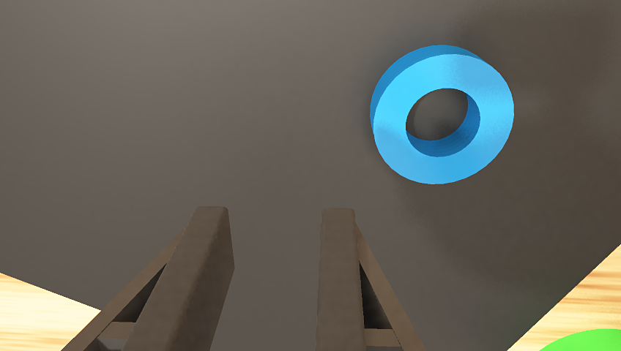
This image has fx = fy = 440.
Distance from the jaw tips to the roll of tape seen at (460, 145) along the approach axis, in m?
0.120 meters
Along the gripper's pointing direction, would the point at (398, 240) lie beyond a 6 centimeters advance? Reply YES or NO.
YES
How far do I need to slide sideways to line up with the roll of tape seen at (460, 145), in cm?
right by 6.9 centimeters
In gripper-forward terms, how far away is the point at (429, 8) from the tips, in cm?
13.4 centimeters
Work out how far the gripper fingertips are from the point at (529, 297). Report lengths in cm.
23.1 centimeters
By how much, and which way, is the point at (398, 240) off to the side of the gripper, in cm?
right by 4.9 centimeters
